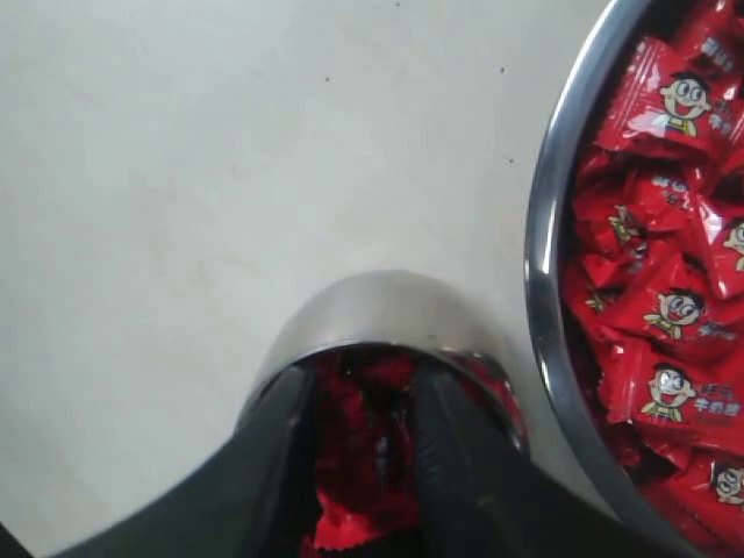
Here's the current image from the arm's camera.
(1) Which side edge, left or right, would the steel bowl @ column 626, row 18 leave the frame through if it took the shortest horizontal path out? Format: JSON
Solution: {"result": "right"}
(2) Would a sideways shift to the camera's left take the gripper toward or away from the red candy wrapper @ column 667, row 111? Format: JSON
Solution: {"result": "away from"}
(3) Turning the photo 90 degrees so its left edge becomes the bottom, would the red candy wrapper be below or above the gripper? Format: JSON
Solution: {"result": "above"}
